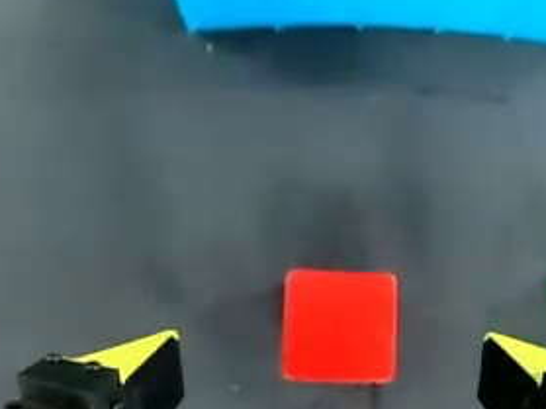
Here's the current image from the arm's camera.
Measure the width of the small red cube at x=337, y=314 from the image.
[A] 3.0 cm
[B] 0.7 cm
[C] 1.8 cm
[D] 1.1 cm
=> [A]
What's the distance from my viewpoint to the small red cube at x=337, y=314?
[A] 10.4 cm
[B] 19.5 cm
=> [A]
